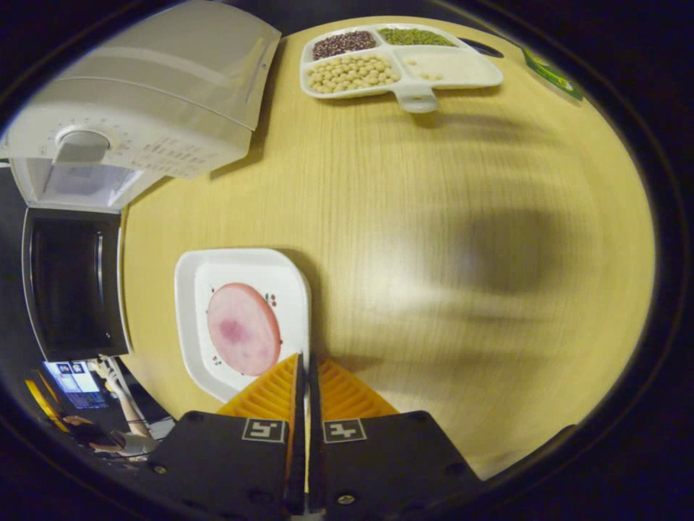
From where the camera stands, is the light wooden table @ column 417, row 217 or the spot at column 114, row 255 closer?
The light wooden table @ column 417, row 217 is nearer.

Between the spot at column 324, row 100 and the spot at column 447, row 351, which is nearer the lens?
the spot at column 447, row 351

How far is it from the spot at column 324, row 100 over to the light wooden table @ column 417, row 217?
Roughly 0.125 meters.

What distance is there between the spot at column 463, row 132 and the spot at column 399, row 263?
That's roughly 0.101 meters.

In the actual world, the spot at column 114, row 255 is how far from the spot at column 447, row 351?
It comes to 0.556 meters.

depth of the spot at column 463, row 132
0.105 meters.

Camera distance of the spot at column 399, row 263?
0.123 meters or so.

